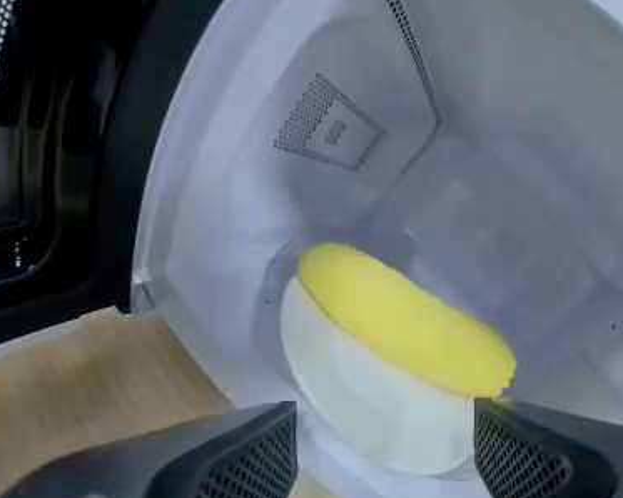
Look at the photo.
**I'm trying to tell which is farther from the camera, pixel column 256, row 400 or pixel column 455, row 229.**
pixel column 455, row 229

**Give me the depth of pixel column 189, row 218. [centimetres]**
approx. 12.1 centimeters

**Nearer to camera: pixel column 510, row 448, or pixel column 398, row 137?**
pixel column 510, row 448

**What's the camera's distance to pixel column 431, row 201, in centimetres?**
approx. 26.8 centimeters

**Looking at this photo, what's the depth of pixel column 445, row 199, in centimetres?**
approx. 26.1 centimeters

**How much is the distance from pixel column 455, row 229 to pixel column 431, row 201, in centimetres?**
approx. 4.3 centimeters

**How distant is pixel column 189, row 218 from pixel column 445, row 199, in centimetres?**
approx. 25.4 centimeters

